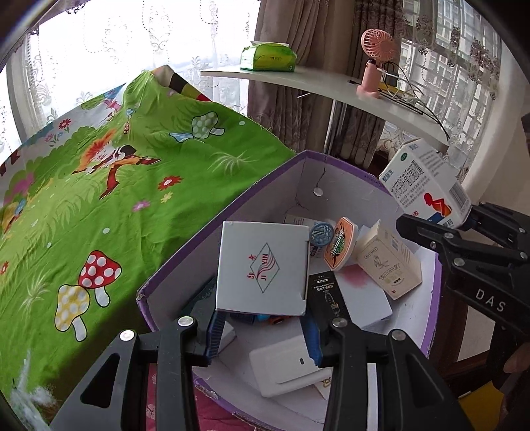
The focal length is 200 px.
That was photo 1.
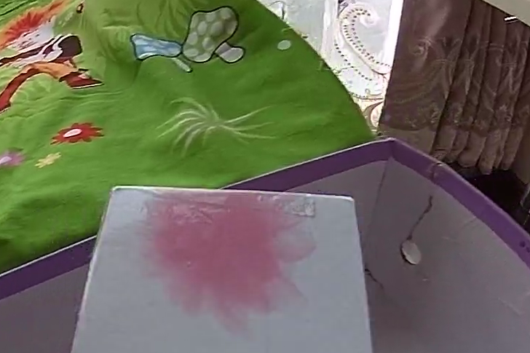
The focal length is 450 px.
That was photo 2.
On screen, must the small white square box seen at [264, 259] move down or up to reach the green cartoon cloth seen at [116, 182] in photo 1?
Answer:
up
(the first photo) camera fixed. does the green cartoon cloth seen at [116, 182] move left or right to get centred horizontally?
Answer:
right
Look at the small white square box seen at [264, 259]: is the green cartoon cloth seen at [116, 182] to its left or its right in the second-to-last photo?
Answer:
left
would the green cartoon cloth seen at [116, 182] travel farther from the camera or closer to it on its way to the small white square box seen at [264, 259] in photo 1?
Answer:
closer
